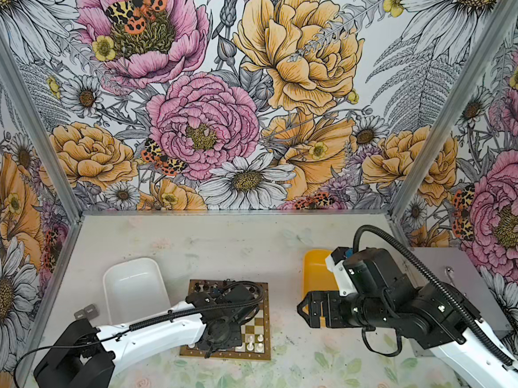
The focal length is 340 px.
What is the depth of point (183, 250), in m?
1.147
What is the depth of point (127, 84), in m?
0.932
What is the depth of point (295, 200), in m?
1.271
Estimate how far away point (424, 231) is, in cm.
112.2
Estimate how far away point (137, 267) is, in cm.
101.5
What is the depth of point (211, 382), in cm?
85.1
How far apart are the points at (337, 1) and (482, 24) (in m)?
0.368
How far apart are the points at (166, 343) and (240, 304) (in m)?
0.180
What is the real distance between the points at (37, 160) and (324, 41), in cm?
89.2
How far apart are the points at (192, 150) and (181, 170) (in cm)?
8.7
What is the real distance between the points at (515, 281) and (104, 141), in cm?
117.0
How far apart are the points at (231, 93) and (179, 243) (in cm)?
50.2
